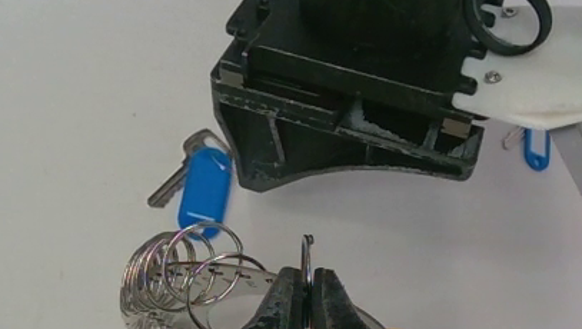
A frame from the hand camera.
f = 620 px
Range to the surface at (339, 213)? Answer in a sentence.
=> Seen from the camera, the surface at (339, 213) lies at a depth of 13.5in.
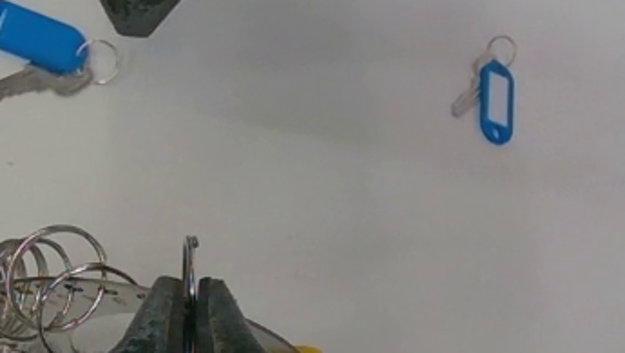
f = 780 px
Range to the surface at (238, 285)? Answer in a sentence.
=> Seen from the camera, the surface at (238, 285) lies at a depth of 12.8in.
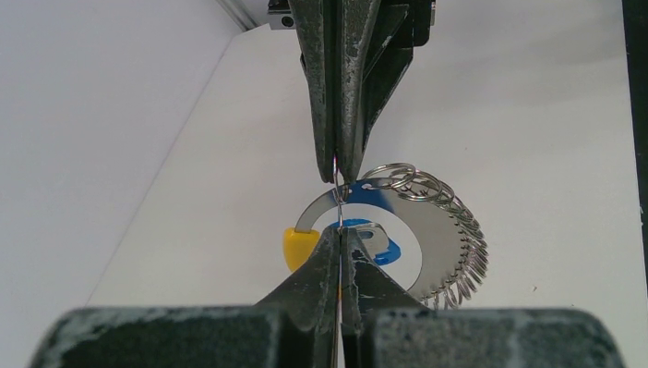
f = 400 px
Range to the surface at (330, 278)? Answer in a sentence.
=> Seen from the camera, the surface at (330, 278) lies at a depth of 3.8in.
